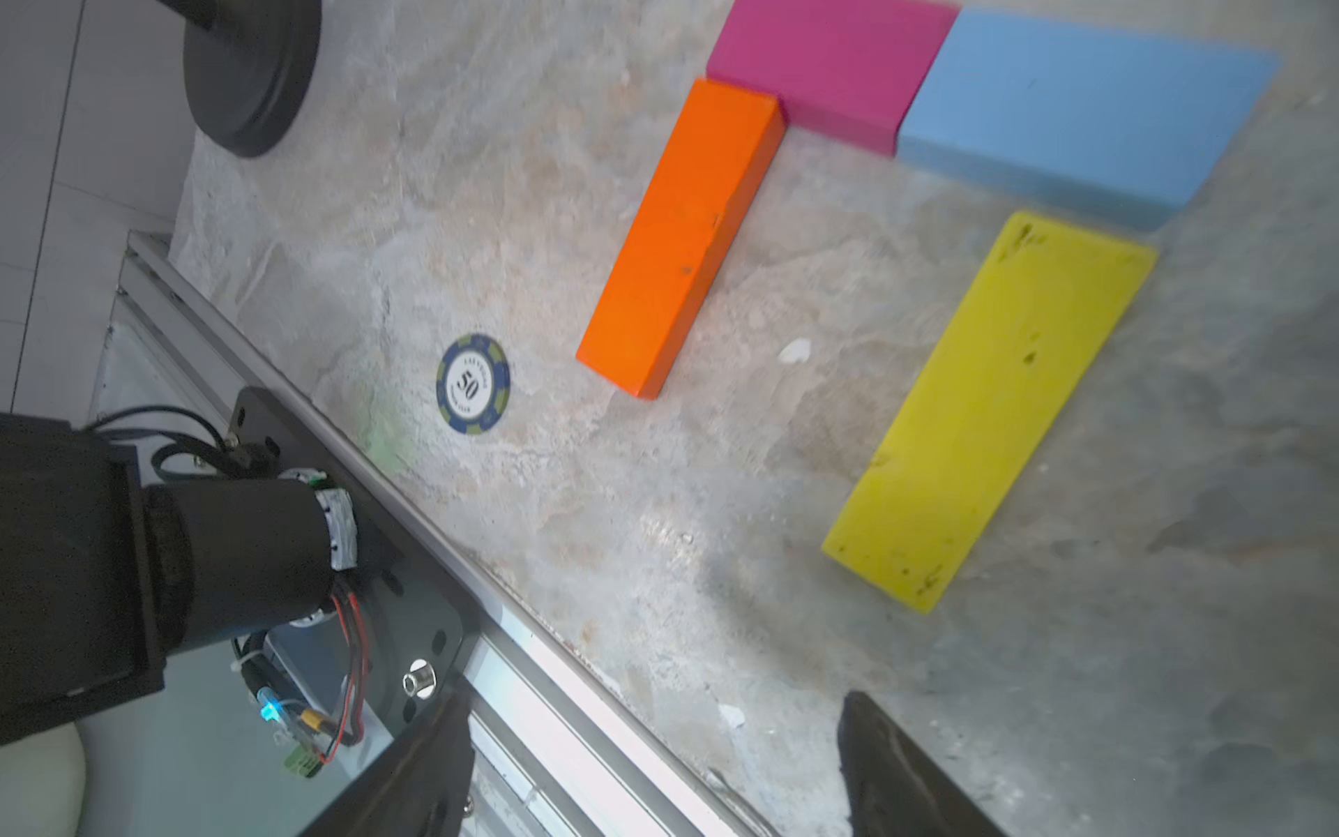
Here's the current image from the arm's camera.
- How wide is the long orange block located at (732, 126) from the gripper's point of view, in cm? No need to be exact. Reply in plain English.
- The long orange block located at (732, 126) is approximately 3 cm in width.
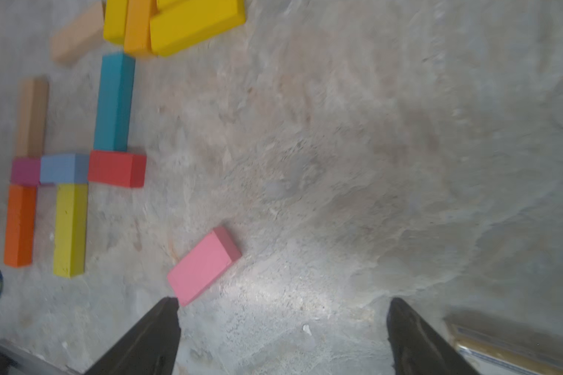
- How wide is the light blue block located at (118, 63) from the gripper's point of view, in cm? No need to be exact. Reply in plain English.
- The light blue block located at (118, 63) is approximately 3 cm in width.
